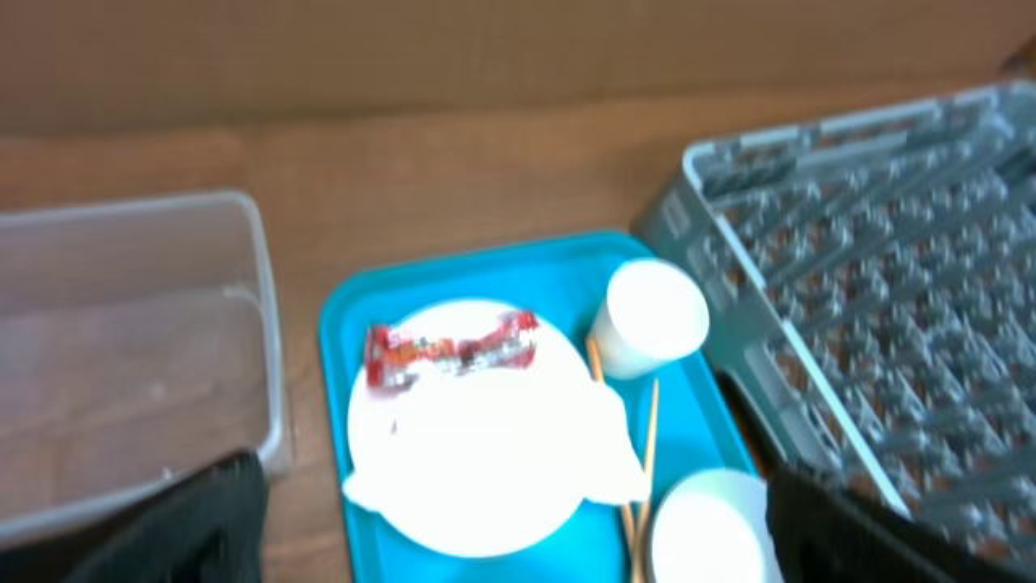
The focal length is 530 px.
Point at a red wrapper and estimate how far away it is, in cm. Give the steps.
Position in the image: (405, 357)
Endpoints: (364, 359), (535, 341)
Size in the image = sqrt((535 - 364)^2 + (359 - 341)^2) = 172 px
Real size ≈ 12.5 cm
Distance = focal length * real size / size in the image = 530 * 12.5 / 172 = 38.5 cm
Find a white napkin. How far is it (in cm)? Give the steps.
Position in the image: (509, 436)
Endpoints: (379, 443), (627, 434)
Size in the image = sqrt((627 - 379)^2 + (443 - 434)^2) = 248 px
Real size ≈ 17.7 cm
Distance = focal length * real size / size in the image = 530 * 17.7 / 248 = 37.8 cm
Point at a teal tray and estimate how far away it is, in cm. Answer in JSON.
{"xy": [544, 276], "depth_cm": 47.6}
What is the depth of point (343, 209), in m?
0.47
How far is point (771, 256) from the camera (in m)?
0.52
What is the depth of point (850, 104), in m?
0.68
